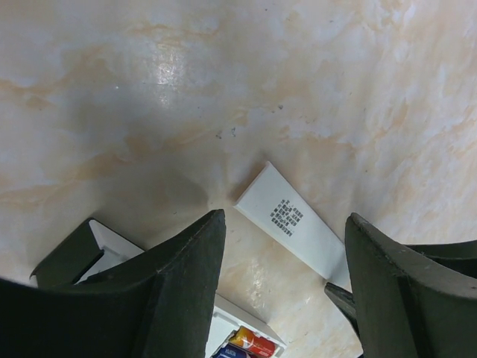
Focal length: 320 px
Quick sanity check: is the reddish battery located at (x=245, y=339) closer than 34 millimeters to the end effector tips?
nope
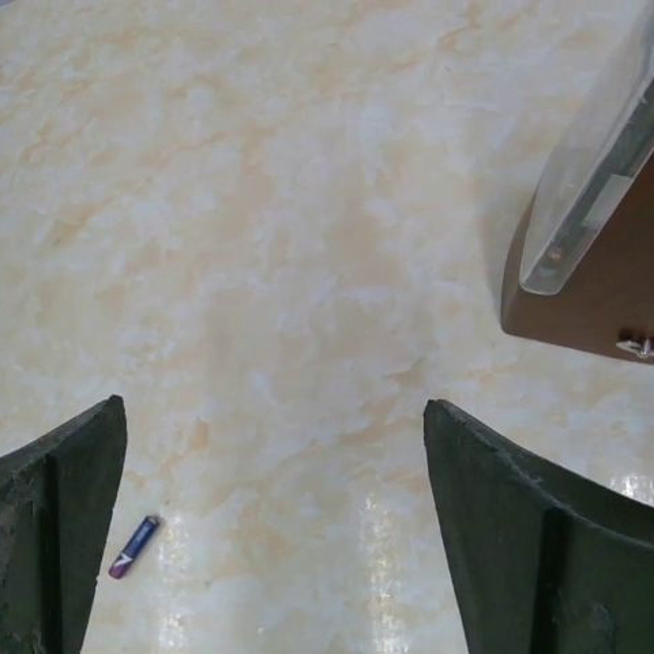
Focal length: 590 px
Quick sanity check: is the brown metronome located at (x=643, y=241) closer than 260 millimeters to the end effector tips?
yep
